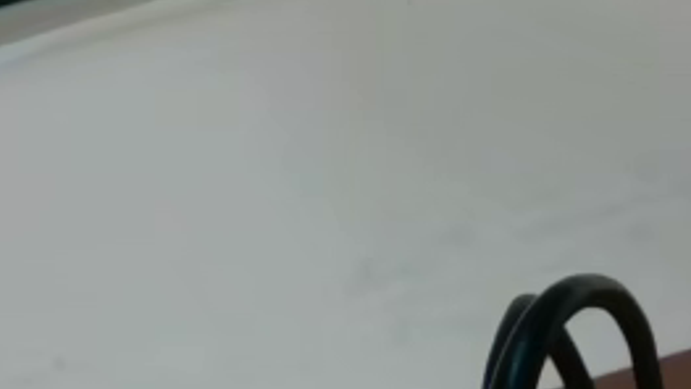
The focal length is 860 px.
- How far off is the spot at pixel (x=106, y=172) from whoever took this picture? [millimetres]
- about 574 mm
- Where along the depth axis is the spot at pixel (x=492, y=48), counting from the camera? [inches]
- about 20.8 in
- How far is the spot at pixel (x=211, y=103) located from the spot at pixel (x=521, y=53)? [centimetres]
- about 19.6 cm
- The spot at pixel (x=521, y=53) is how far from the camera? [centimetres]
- about 53.0 cm
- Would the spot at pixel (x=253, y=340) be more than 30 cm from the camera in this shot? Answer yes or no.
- yes
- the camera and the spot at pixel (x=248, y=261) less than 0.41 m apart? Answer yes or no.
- no
